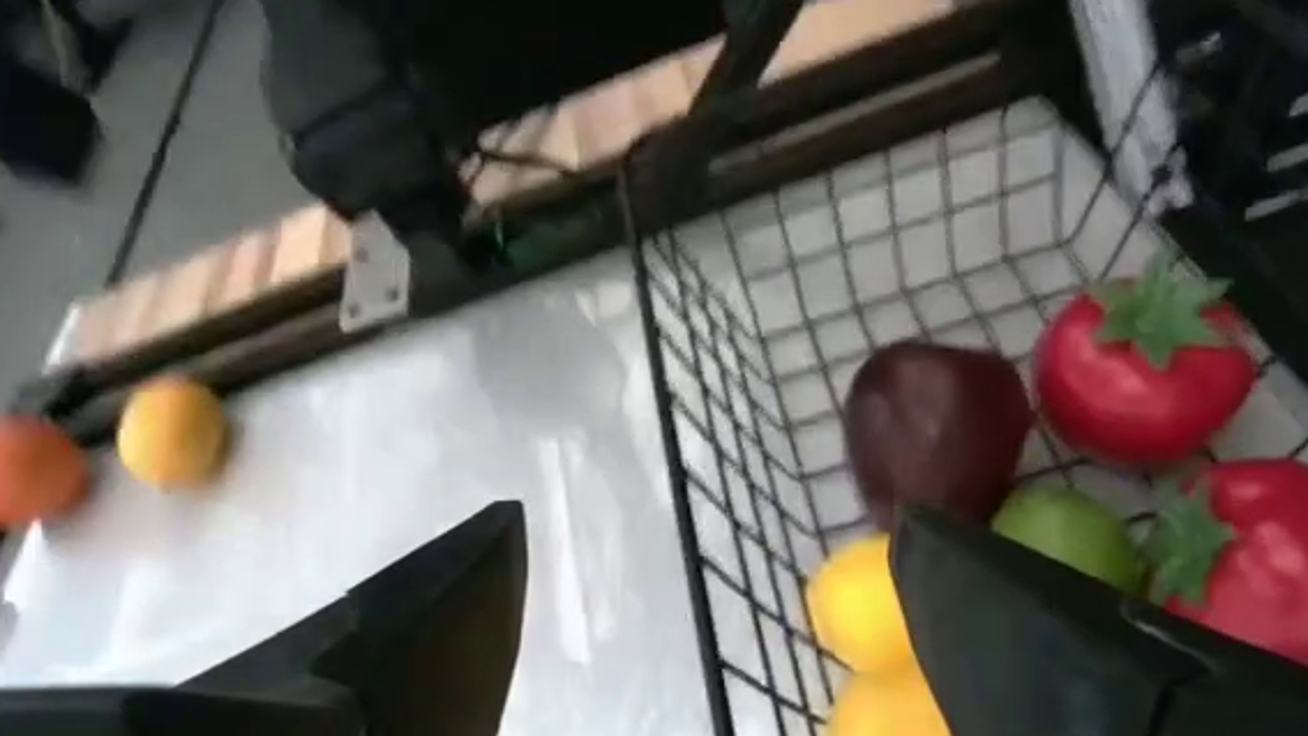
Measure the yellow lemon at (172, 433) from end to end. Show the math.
Physical size ~ 6.8 cm
Endpoints: (155, 486), (190, 381)
Size in pixels = sqrt((190 - 155)**2 + (486 - 381)**2) = 111 px
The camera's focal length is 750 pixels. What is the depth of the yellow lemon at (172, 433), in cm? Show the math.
Distance from the camera = focal length * physical size / size in pixels = 750 * 6.8 / 111 = 45.9 cm
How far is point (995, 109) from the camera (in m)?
0.421
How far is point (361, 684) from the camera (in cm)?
5.9
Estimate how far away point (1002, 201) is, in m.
0.377
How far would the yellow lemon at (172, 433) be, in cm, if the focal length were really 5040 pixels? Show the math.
Distance from the camera = focal length * physical size / size in pixels = 5040 * 6.8 / 111 = 308.8 cm
